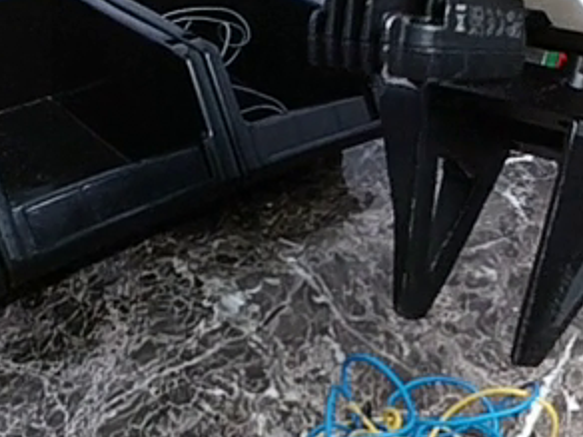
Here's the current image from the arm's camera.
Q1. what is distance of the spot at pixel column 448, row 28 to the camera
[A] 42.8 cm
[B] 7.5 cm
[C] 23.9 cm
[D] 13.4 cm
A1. [D] 13.4 cm

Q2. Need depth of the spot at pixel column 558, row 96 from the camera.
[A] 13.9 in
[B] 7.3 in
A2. [B] 7.3 in

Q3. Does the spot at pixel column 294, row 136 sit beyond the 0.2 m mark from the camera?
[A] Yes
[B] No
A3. [A] Yes

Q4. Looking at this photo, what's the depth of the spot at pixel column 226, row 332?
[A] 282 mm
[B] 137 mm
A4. [A] 282 mm

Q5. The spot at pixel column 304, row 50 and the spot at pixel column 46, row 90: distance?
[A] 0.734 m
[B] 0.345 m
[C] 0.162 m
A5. [C] 0.162 m

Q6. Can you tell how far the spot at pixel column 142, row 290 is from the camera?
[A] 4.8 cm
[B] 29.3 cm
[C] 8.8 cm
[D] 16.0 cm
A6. [B] 29.3 cm

